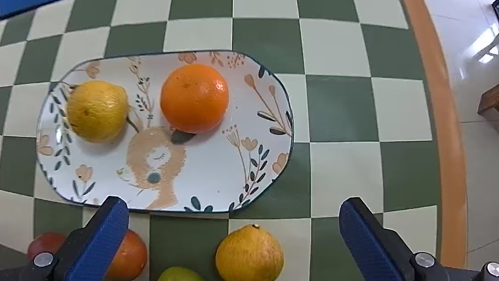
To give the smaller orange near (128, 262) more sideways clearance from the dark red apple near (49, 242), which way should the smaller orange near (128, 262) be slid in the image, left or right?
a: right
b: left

a: right

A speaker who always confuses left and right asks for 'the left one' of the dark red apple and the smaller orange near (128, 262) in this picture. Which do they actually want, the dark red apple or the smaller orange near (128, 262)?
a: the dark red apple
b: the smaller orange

b: the smaller orange

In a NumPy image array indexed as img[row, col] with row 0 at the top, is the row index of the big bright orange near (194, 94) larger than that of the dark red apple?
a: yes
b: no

b: no

